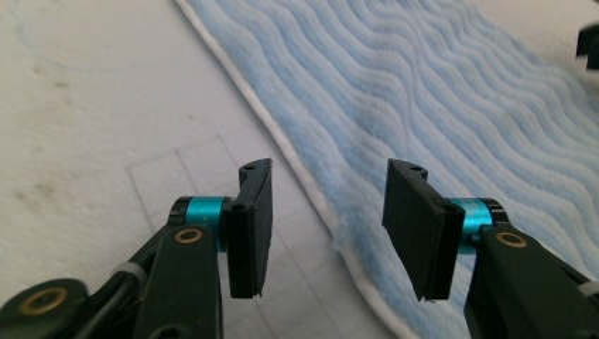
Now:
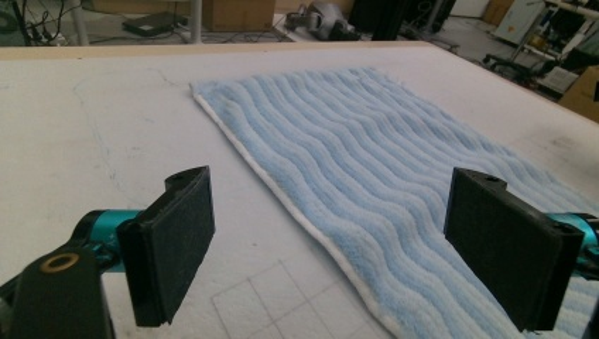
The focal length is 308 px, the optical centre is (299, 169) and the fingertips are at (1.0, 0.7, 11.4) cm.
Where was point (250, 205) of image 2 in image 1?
[191, 74]
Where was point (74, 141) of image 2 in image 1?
out of view
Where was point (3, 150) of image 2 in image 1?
out of view
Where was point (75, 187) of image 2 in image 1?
out of view
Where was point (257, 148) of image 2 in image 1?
[209, 13]
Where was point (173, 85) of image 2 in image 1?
out of view
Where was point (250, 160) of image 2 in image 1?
[199, 26]
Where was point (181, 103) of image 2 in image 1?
out of view
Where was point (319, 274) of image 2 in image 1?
[262, 152]
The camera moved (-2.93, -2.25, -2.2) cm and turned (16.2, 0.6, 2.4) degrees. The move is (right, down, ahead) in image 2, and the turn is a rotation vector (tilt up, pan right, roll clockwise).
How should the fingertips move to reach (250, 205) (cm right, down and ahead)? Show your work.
Same point in image 1: (191, 74)
Lens distortion: small
Corrected for the turn = (191, 74) rotated by (-16.2, -0.6, -2.4) degrees = (190, 168)
Disparity in x = 190 − 250 = -60 px
Pixels from centre = 190 − 299 = -109 px
Depth = (focal length × move right − pixels from centre × move ahead) / disparity = (308 × (-2.93) − (-109) × (-2.2)) / (-60) = (-902.44 − 239.8) / (-60) = -1142.24 / (-60) = 19.0 cm
Right of the camera = (x − centre x) × depth / focal length = (250 − 299) × 19.0 / 308 = -3.0 cm
Down from the camera = (y − centre y) × depth / focal length = (205 − 169) × 19.0 / 308 = 2.2 cm
From the fingertips = (right, down, depth) − fingertips = (-3.0, 2.2, 19.0) − (1.0, 0.7, 11.4) = (-4.0, 1.5, 7.6) cm
Between the fingers? no
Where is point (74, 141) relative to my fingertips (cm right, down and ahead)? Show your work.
Same point in image 1: out of view, so can't triangulate
Estimated depth ≈ 19.7 cm
Right of the camera ≈ -14.6 cm
Down from the camera ≈ -1.8 cm
From the fingertips = (right, down, depth) − fingertips = (-14.6, -1.8, 19.7) − (1.0, 0.7, 11.4) = (-15.6, -2.5, 8.3) cm
Between the fingers? no
